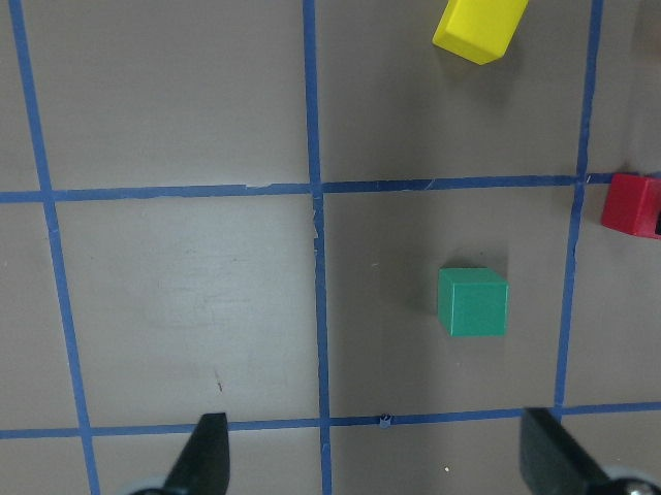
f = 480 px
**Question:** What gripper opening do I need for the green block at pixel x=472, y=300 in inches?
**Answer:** 2.6 inches

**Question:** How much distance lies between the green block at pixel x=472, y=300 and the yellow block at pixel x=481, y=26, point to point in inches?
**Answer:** 8.6 inches

